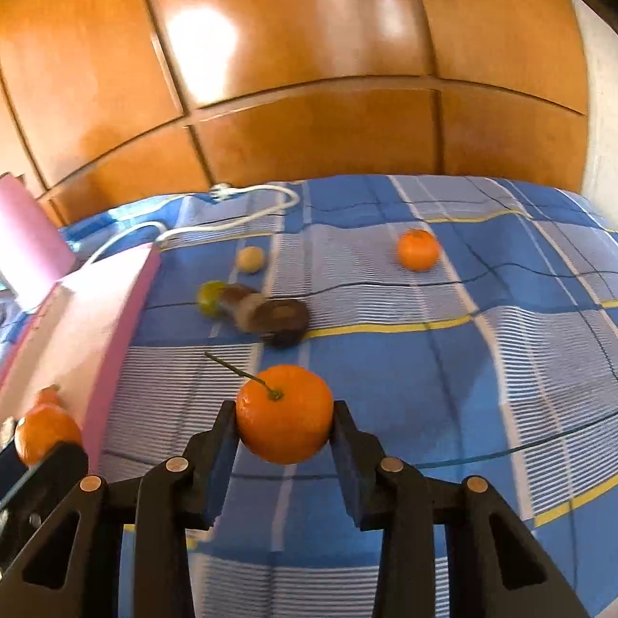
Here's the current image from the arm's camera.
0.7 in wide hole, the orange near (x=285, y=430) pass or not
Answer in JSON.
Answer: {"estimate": false}
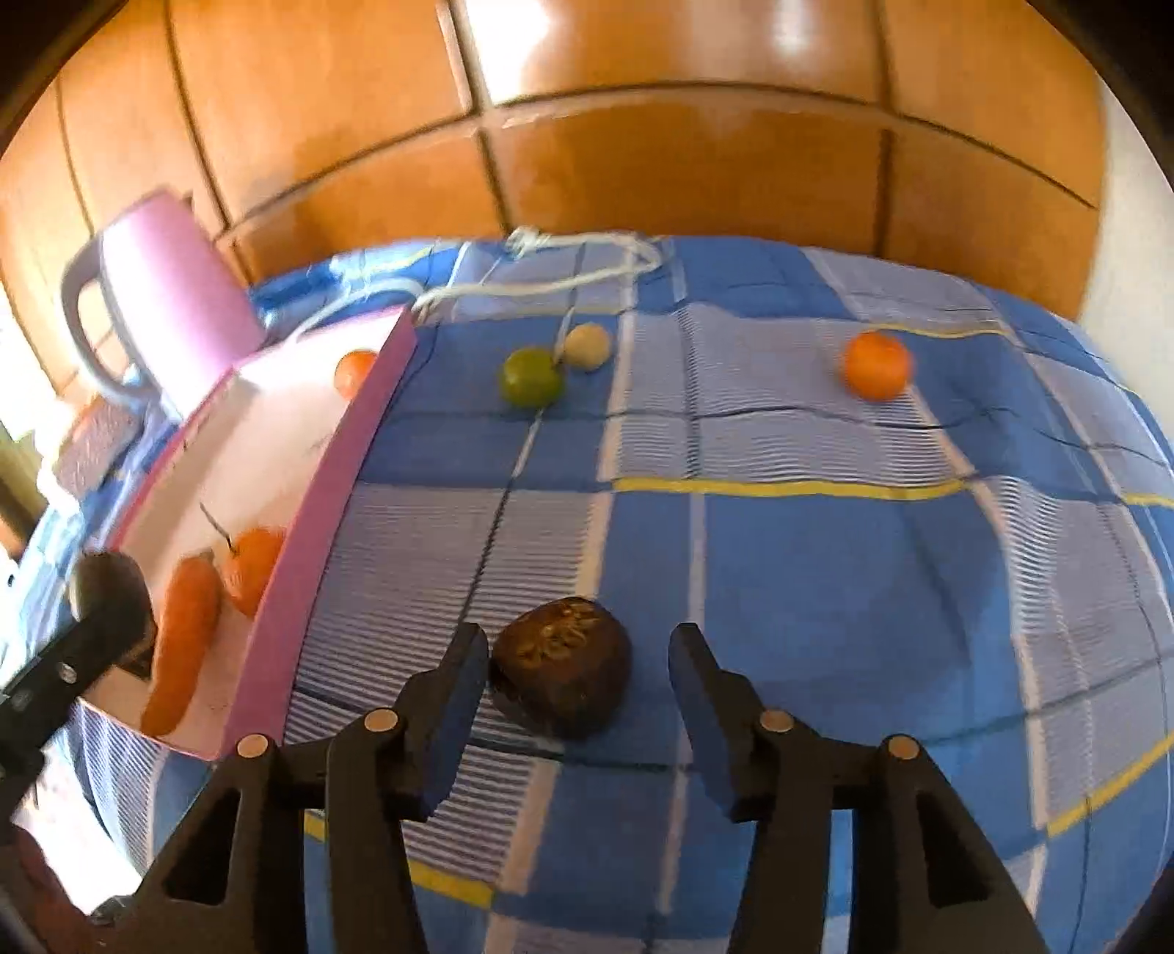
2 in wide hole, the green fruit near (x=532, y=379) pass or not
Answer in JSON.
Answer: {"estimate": true}
